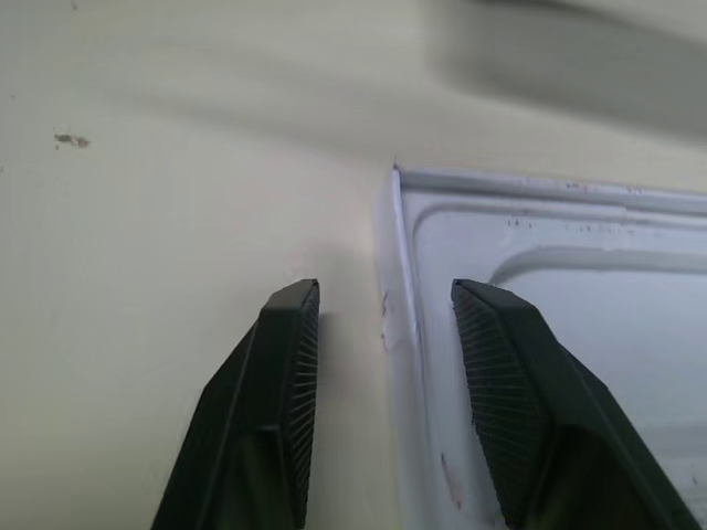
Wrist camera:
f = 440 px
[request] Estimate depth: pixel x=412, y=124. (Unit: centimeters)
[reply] It's about 14.5 cm away.
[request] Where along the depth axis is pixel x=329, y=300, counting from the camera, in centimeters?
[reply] Depth: 10.9 cm.
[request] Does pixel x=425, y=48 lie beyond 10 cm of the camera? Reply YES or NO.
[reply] YES
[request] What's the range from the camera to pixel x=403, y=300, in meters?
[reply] 0.102 m or so.
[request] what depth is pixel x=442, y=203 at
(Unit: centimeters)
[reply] Approximately 11.3 cm.
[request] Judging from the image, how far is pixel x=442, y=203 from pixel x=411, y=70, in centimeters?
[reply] They're about 7.3 cm apart.
